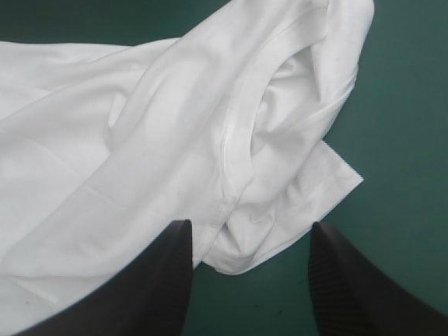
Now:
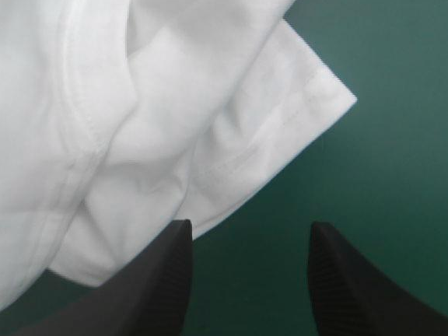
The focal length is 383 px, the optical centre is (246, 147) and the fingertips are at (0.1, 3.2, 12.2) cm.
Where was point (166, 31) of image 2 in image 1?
[267, 146]
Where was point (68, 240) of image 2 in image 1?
[216, 243]
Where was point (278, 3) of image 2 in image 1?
[319, 132]
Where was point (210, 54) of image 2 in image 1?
[287, 155]
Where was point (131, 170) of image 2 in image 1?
[248, 209]
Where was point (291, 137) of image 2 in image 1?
[329, 198]
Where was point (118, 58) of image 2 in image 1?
[247, 157]
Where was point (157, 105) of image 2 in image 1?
[262, 178]
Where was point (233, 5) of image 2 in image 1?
[298, 135]
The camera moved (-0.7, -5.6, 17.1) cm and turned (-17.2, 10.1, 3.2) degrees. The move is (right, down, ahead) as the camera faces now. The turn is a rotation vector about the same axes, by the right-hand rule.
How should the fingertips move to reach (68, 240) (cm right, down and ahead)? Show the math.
Same point in image 1: (216, 243)
Lens distortion: small
Without the rotation = (216, 243) rotated by (17.2, -10.1, -3.2) degrees = (150, 130)
Disparity in y = 130 - 240 = -110 px
Pixels from centre = 130 - 147 = -17 px
Depth = (focal length × move down - pixels from centre × move ahead) / disparity = (383 × (-5.6) - (-17) × 17.1) / (-110) = (-2144.8 - (-290.7)) / (-110) = -1854.1 / (-110) = 16.9 cm
Right of the camera = (x - centre x) × depth / focal length = (68 - 246) × 16.9 / 383 = -7.9 cm
Down from the camera = (y - centre y) × depth / focal length = (240 - 147) × 16.9 / 383 = 4.1 cm
From the fingertips = (right, down, depth) - fingertips = (-7.9, 4.1, 16.9) - (0.1, 3.2, 12.2) = (-8.0, 0.9, 4.7) cm
Between the fingers? no
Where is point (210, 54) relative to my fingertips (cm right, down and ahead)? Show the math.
Same point in image 1: (287, 155)
Lens distortion: small, but the parallax is too slight for a reliable depth
Depth ≈ 15.0 cm
Right of the camera = (x - centre x) × depth / focal length = (210 - 246) × 15.0 / 383 = -1.4 cm
Down from the camera = (y - centre y) × depth / focal length = (54 - 147) × 15.0 / 383 = -3.6 cm
From the fingertips = (right, down, depth) - fingertips = (-1.4, -3.6, 15.0) - (0.1, 3.2, 12.2) = (-1.5, -6.8, 2.8) cm
Between the fingers? no
